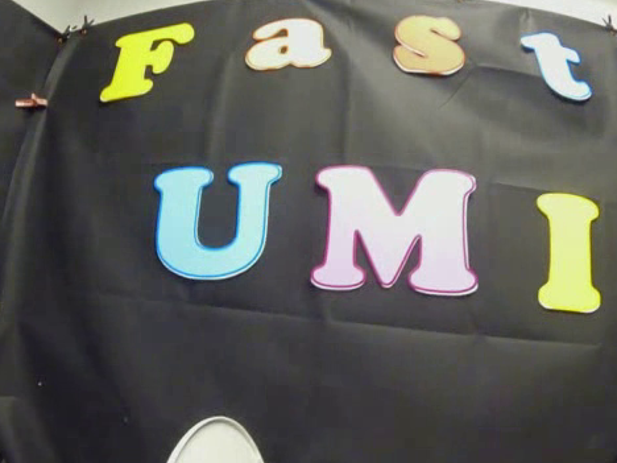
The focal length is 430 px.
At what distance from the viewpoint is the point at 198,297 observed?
35.42 inches

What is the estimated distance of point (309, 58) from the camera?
3.660 feet

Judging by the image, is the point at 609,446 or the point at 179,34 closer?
the point at 609,446

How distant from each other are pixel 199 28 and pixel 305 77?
1.545 feet

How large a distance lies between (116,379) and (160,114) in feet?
2.625

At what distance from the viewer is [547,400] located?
0.723 metres

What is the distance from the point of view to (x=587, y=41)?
1.063 m

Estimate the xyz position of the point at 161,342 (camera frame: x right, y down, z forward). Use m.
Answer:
(-0.324, 0.272, 0.882)

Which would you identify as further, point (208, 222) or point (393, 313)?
point (208, 222)

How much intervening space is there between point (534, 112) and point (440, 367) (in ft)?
2.507

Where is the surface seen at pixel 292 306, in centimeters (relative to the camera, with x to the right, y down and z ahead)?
(-3.3, 17.3, 85.8)

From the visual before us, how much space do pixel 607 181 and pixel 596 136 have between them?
15.3 centimetres

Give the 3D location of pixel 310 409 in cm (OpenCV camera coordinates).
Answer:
(0.8, 39.8, 78.2)

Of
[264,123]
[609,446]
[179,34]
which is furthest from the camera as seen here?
[179,34]

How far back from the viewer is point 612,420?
69.0cm

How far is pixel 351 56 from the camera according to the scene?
43.48 inches

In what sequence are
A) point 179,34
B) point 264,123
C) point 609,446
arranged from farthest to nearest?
point 179,34 → point 264,123 → point 609,446

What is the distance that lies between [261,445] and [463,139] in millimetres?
902

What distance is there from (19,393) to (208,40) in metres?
1.299

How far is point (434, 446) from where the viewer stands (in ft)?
2.363

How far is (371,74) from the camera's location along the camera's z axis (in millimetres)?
1070

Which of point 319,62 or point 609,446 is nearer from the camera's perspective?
point 609,446

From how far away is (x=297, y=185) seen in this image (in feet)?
3.149
